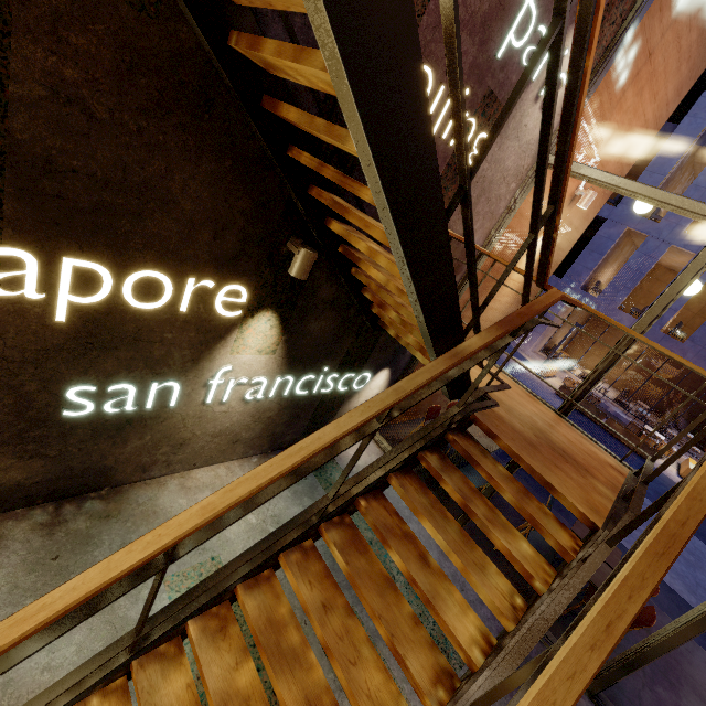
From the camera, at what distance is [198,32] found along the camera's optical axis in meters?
1.71

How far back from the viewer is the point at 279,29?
6.59 ft

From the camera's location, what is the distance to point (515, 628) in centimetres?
198

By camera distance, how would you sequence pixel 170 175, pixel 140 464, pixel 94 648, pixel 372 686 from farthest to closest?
pixel 140 464 → pixel 94 648 → pixel 170 175 → pixel 372 686

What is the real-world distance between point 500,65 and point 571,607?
607cm

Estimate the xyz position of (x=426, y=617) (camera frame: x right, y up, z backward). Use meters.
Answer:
(0.78, -2.81, -3.76)

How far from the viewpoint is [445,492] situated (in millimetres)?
5660

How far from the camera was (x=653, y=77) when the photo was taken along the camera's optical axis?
468 centimetres

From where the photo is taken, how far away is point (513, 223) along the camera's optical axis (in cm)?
482

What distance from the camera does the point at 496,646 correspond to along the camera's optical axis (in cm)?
195

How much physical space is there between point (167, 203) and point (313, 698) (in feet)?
9.61

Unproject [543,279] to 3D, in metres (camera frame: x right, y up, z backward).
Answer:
(1.58, 0.61, -2.94)

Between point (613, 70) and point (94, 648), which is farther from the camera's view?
point (613, 70)

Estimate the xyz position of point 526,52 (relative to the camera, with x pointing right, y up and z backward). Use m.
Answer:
(1.54, 2.67, -3.14)

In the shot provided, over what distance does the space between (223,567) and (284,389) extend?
2179mm

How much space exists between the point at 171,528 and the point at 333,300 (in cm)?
259

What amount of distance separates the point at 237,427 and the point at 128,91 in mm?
3073

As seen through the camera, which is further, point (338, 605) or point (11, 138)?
point (338, 605)

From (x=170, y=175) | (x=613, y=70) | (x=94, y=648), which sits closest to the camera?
(x=170, y=175)

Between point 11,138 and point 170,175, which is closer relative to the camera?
point 11,138

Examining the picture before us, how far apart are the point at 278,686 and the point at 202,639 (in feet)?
1.63

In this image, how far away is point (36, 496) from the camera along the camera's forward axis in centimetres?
295

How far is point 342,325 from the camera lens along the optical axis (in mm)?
3975
